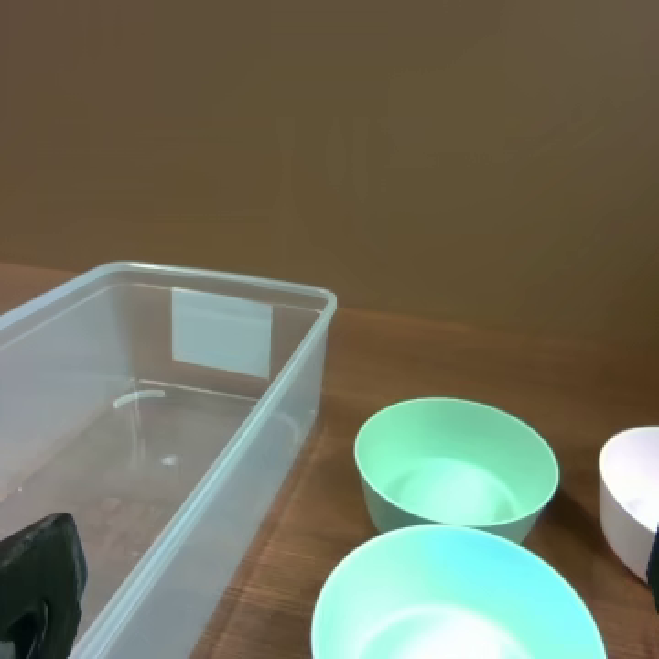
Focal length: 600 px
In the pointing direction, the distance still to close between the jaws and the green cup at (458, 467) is 25.2 cm.
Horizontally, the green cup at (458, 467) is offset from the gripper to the right.
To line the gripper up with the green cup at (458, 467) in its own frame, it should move 4.9 cm to the right and 18.0 cm down.
